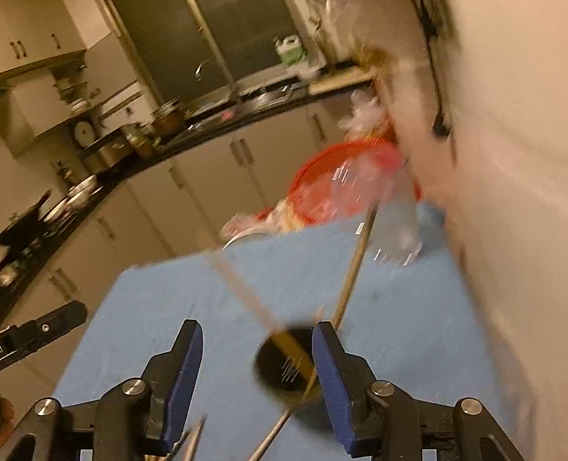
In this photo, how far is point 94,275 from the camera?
1.22m

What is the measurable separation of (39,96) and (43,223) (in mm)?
784

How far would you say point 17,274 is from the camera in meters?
0.88

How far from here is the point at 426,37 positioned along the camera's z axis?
413 mm

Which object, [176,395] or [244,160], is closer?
[176,395]

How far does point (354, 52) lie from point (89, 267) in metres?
1.66

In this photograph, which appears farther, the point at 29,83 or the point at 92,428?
the point at 29,83

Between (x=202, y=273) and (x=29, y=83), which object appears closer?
(x=202, y=273)

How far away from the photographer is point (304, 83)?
148.6cm

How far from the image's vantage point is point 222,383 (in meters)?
0.35

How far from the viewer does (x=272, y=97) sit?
1507 mm

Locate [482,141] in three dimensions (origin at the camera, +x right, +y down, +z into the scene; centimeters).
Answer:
(32.4, -14.8, 40.9)

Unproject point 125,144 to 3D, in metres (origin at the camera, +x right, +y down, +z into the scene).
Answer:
(-0.886, -0.504, 1.531)

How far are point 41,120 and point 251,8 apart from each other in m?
1.42

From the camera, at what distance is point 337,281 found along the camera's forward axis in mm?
438

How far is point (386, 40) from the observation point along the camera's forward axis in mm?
467

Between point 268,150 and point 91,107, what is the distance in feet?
4.58

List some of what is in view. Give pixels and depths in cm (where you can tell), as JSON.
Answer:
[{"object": "white wall", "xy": [553, 202]}, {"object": "blue table", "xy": [412, 342], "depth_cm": 31.6}]
